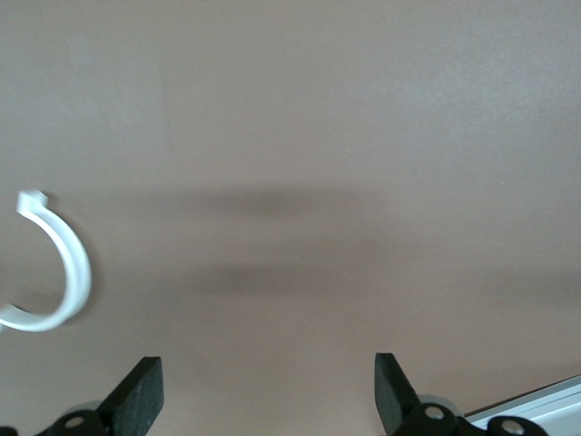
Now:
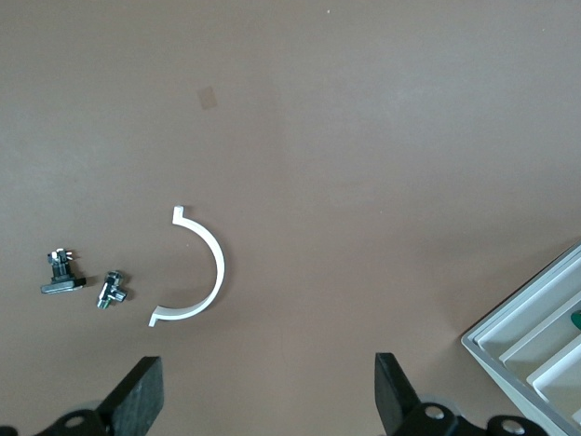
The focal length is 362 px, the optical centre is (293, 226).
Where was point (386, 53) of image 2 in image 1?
[339, 15]
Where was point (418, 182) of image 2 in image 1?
[357, 223]
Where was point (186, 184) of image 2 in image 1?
[49, 165]
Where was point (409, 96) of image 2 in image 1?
[364, 90]
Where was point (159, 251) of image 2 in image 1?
[17, 240]
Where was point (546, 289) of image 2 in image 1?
hidden
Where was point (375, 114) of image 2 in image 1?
[307, 110]
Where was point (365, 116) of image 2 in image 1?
[291, 112]
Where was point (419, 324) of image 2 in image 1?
[328, 413]
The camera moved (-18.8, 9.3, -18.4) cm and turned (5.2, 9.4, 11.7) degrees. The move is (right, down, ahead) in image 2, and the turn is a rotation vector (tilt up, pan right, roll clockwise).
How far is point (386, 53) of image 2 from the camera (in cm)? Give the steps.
In image 1: (339, 15)
Lens distortion: small
With the camera's turn undone = (339, 15) rotated by (-5.2, -9.4, -11.7) degrees = (240, 58)
Disparity in x = 240 − 386 = -146 px
Pixels from centre = 240 − 293 = -53 px
Depth = (focal length × move right − pixels from centre × move ahead) / disparity = (362 × (-18.8) − (-53) × (-18.4)) / (-146) = (-6805.6 − 975.2) / (-146) = -7780.8 / (-146) = 53.3 cm
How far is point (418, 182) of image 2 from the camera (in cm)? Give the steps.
In image 1: (357, 223)
Lens distortion: small
With the camera's turn undone = (357, 223) rotated by (-5.2, -9.4, -11.7) degrees = (299, 249)
Disparity in x = 299 − 418 = -119 px
Pixels from centre = 299 − 293 = 6 px
Depth = (focal length × move right − pixels from centre × move ahead) / disparity = (362 × (-18.8) − 6 × (-18.4)) / (-119) = (-6805.6 − (-110.4)) / (-119) = -6695.2 / (-119) = 56.3 cm
